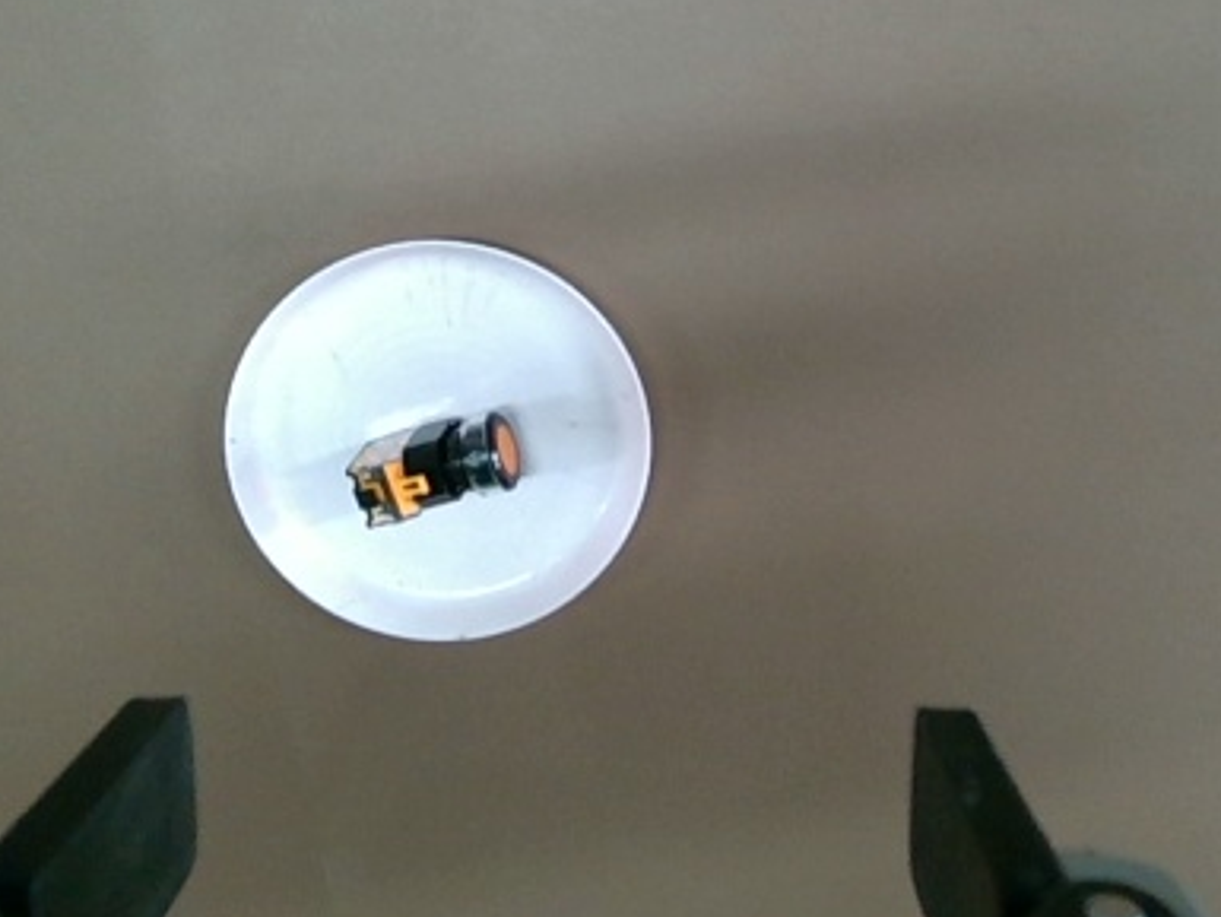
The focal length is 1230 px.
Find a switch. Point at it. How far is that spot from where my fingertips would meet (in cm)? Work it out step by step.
Where the fingertips would meet: pixel (564, 738), depth ≈ 16.4 cm
Switch: pixel (439, 464), depth ≈ 51.8 cm
Forward = object depth − fingertip depth = 51.8 − 16.4 = 35.4 cm
Right of the fingertips ≈ -7.6 cm
Down from the fingertips ≈ 1.3 cm
Total distance = √(forward² + right² + down²) = √(35.4² + (-7.6)² + 1.3²) = 36.2 cm
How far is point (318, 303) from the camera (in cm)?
53.1
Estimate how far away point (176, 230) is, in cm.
52.9
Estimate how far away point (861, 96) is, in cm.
53.2
